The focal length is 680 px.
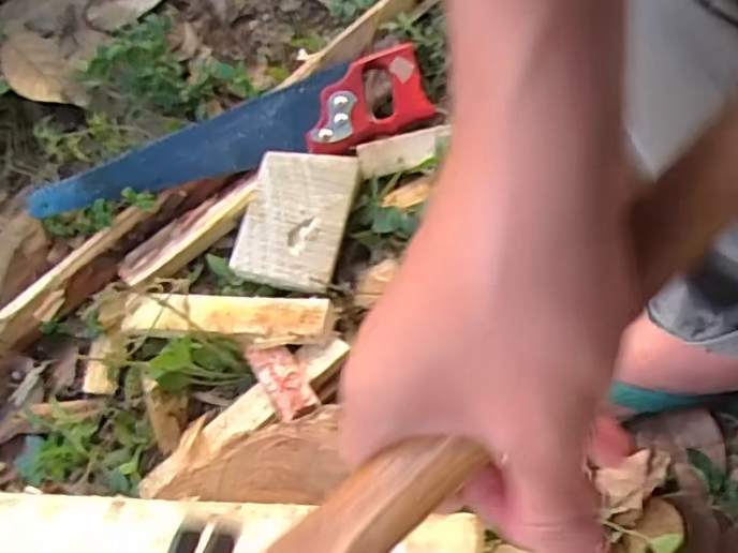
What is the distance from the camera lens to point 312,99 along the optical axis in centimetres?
71.2

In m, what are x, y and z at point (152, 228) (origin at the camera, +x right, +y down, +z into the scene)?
(-0.217, -0.048, 0.683)

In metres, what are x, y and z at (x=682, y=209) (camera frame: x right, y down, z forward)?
(0.085, -0.018, 0.185)

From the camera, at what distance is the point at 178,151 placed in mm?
700

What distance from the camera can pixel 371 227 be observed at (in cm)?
64.7

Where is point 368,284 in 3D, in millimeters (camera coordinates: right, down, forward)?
(0, 7, 630)

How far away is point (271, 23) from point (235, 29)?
0.045m

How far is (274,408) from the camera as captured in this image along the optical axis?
0.570 m

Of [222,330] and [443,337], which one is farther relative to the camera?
[222,330]

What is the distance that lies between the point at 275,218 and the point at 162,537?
316 millimetres

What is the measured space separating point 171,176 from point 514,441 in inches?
23.42

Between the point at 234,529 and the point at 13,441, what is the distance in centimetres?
45.5

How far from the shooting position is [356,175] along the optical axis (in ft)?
2.106

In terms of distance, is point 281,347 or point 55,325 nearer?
point 281,347

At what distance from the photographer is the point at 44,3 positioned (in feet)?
2.736

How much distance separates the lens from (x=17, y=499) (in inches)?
17.23

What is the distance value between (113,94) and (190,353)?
332mm

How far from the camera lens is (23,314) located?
0.654m

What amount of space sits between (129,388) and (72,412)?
0.057m

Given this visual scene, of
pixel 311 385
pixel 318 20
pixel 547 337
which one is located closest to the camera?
pixel 547 337

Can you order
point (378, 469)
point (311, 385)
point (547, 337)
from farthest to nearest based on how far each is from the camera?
point (311, 385)
point (378, 469)
point (547, 337)

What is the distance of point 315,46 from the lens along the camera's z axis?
781 mm

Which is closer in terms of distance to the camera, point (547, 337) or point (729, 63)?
point (547, 337)
